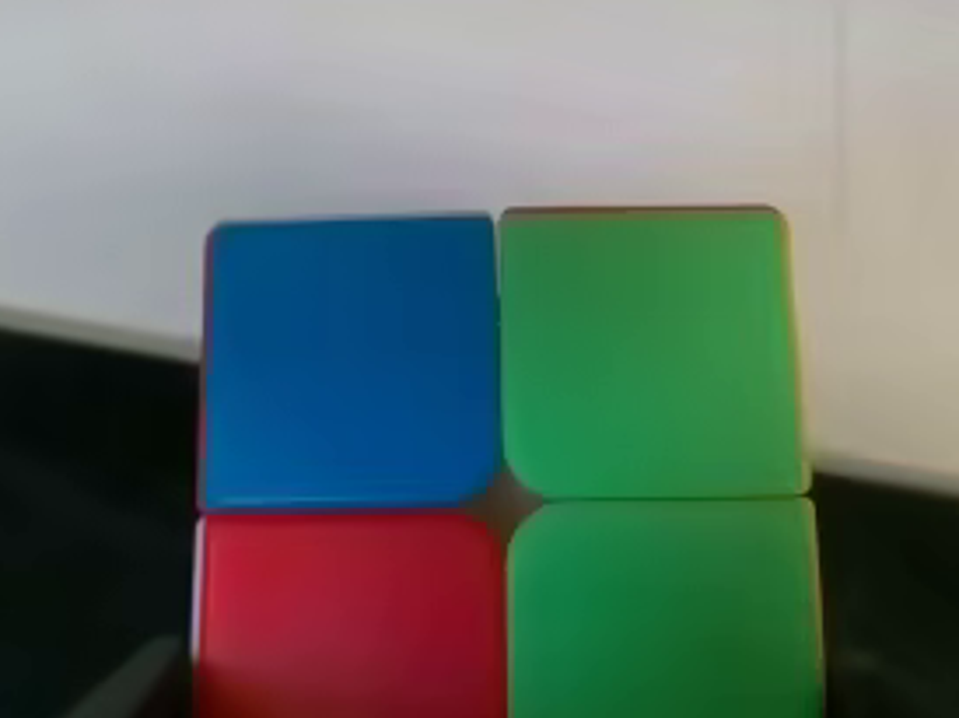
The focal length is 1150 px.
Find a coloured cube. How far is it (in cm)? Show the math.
Location: (666, 660)
Opposite edges: (508, 668), (820, 663)
Apparent size = sqrt((820 - 508)**2 + (668 - 663)**2) = 312 px
Physical size ~ 2.3 cm
Depth = focal length * physical size / apparent size = 1150 * 2.3 / 312 = 8.5 cm
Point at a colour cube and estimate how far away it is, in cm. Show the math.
Location: (463, 691)
Opposite edges: (202, 532), (811, 520)
Apparent size = sqrt((811 - 202)**2 + (532 - 520)**2) = 609 px
Physical size ~ 4.7 cm
Depth = focal length * physical size / apparent size = 1150 * 4.7 / 609 = 8.9 cm
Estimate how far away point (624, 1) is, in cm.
28.7
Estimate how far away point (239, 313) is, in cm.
9.2
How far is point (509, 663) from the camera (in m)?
0.086
